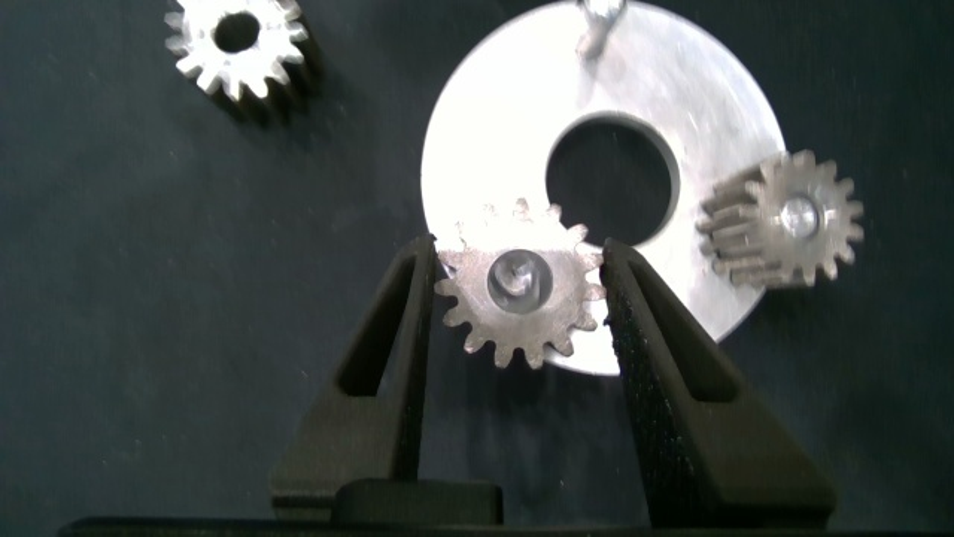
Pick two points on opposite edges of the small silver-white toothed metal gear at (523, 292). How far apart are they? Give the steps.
Physical span ~ 3.7 cm
Edges: (502, 216), (544, 362)
Apparent span = sqrt((544 - 502)**2 + (362 - 216)**2) = 152 px
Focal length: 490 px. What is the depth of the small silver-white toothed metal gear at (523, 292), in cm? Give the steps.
Distance from the camera = focal length * physical span / apparent span = 490 * 3.7 / 152 = 11.9 cm
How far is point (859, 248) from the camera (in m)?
0.190
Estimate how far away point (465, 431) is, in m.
0.171
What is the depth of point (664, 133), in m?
0.176
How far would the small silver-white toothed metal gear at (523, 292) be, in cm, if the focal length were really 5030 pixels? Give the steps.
Distance from the camera = focal length * physical span / apparent span = 5030 * 3.7 / 152 = 122.4 cm
